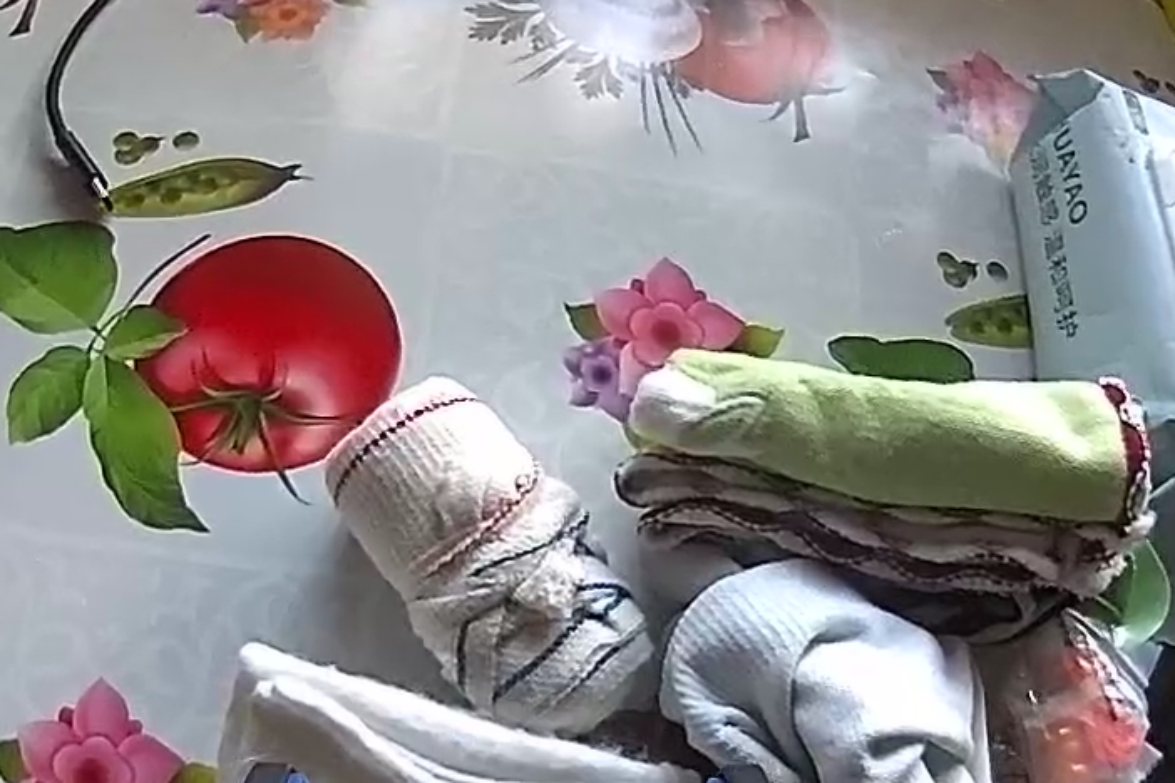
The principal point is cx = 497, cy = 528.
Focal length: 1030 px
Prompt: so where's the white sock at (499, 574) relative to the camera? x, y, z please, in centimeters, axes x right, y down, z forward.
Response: (0.0, 0.9, 20.5)

